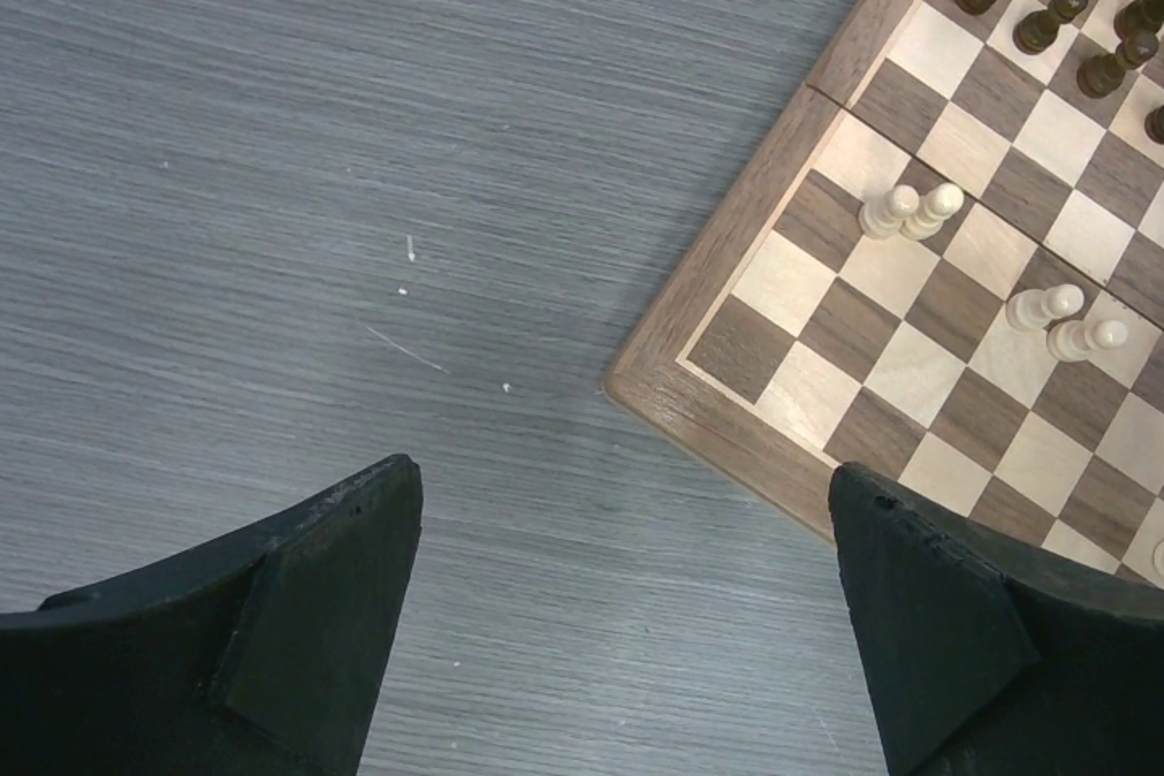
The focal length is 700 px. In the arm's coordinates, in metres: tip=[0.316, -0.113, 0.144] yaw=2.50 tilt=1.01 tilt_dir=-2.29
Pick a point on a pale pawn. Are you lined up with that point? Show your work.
Pale pawn: at (889, 209)
Spot straight below the gripper: (591, 481)
Error right in the picture ~ 0.103 m
Error up in the picture ~ 0.096 m
Picture right, in the arm's axes = (cos(yaw), sin(yaw)) = (cos(2.50), sin(2.50)) = (-0.801, 0.598)
Picture up, in the arm's axes = (-sin(yaw), cos(yaw)) = (-0.598, -0.801)
Move = error right * picture right + error up * picture up = 0.103 * (-0.801, 0.598) + 0.096 * (-0.598, -0.801) = (-0.140, -0.015) m
Target = tip + move = (0.316, -0.113) + (-0.140, -0.015) = (0.176, -0.128) m
Distance to move = sqrt((-0.140)**2 + (-0.015)**2) = 0.141 m
Lined up (within 0.02 m)? 0.141 >= 0.02, so no
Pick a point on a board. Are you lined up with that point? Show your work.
Board: at (823, 351)
Spot straight below the gripper: (591, 481)
Error right in the picture ~ 0.086 m
Error up in the picture ~ 0.048 m
Picture right, in the arm's axes = (cos(yaw), sin(yaw)) = (cos(2.50), sin(2.50)) = (-0.801, 0.598)
Picture up, in the arm's axes = (-sin(yaw), cos(yaw)) = (-0.598, -0.801)
Move = error right * picture right + error up * picture up = 0.086 * (-0.801, 0.598) + 0.048 * (-0.598, -0.801) = (-0.098, 0.013) m
Target = tip + move = (0.316, -0.113) + (-0.098, 0.013) = (0.218, -0.100) m
Distance to move = sqrt((-0.098)**2 + 0.013**2) = 0.099 m
Lined up (within 0.02 m)? 0.099 >= 0.02, so no
